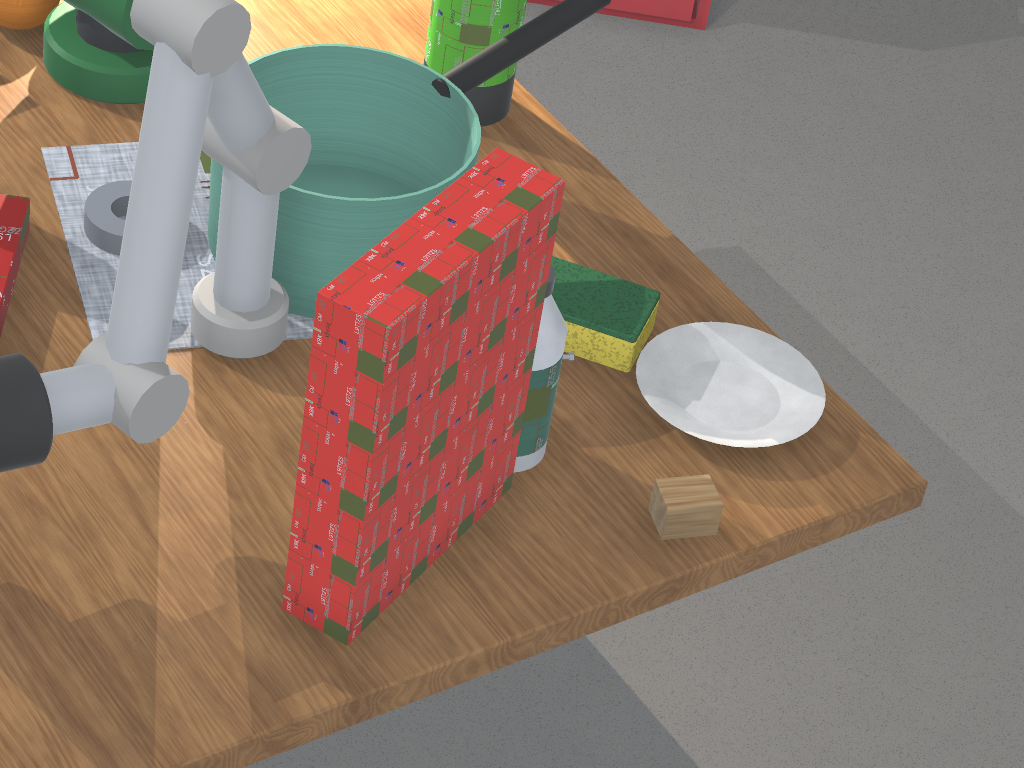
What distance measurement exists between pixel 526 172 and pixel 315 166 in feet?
1.495

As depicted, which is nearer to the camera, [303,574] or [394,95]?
[303,574]

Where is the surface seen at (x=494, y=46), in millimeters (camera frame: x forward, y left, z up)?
(2185, 14, 261)

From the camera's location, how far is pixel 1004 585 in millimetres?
3358

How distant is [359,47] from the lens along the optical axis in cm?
217.7

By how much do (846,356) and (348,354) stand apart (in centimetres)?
201.5

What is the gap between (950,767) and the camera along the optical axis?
10.237ft

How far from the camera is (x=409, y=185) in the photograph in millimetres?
2235

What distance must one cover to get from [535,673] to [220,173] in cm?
119.1

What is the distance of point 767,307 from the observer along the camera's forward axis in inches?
146.00

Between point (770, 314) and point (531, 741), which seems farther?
point (770, 314)

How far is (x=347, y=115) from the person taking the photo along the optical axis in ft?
7.266

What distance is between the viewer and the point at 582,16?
2224 millimetres

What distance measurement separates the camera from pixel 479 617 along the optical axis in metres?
1.888

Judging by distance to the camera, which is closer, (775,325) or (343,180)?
(343,180)

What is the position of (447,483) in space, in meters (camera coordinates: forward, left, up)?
(1.877, 0.043, -0.066)

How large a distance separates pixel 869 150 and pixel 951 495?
721 mm
